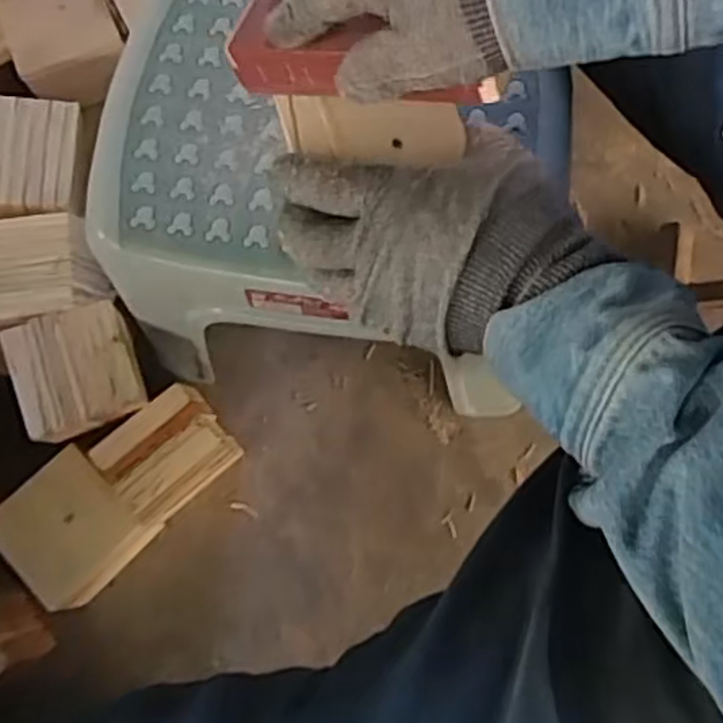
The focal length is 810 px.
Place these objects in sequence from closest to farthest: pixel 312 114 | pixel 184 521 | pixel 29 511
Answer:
1. pixel 312 114
2. pixel 29 511
3. pixel 184 521

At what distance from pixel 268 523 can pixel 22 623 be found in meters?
0.231

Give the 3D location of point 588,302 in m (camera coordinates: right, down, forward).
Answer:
(0.099, -0.026, 0.342)

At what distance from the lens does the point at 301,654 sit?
0.765 metres

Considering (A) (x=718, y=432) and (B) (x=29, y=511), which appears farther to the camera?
(B) (x=29, y=511)

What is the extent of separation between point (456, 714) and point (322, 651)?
0.458 meters

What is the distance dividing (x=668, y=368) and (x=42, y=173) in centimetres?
55.1

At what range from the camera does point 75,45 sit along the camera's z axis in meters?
0.711

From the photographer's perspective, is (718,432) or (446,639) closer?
(718,432)

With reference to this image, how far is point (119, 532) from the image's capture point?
71.5 centimetres

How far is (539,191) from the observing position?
1.214 ft

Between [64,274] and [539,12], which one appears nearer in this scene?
[539,12]

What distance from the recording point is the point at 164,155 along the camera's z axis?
0.517m

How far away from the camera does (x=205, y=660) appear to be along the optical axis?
2.562 feet

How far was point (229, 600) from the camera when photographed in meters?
0.785

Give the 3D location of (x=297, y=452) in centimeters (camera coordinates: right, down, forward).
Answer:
(-5.8, 8.3, 79.8)

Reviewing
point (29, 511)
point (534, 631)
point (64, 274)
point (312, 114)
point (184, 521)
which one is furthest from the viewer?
point (184, 521)

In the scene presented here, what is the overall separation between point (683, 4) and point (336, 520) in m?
0.587

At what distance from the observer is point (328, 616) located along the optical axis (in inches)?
30.17

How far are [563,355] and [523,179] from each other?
0.311 feet

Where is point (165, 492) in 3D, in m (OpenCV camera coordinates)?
(-0.159, 0.103, 0.703)

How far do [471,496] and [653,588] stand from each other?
1.510ft

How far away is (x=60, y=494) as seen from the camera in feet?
2.355
